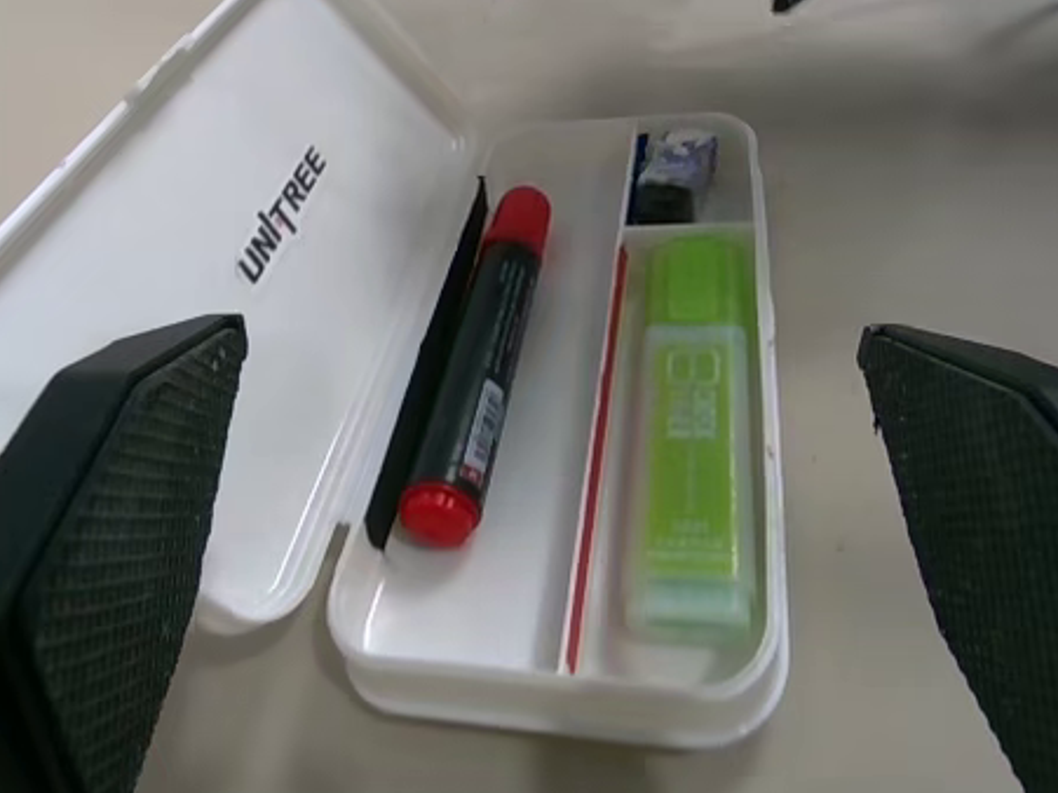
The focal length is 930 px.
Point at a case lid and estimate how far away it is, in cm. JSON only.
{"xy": [277, 181], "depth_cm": 24.0}
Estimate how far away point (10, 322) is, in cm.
16.5
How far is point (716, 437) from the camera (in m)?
0.204
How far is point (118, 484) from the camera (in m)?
0.069
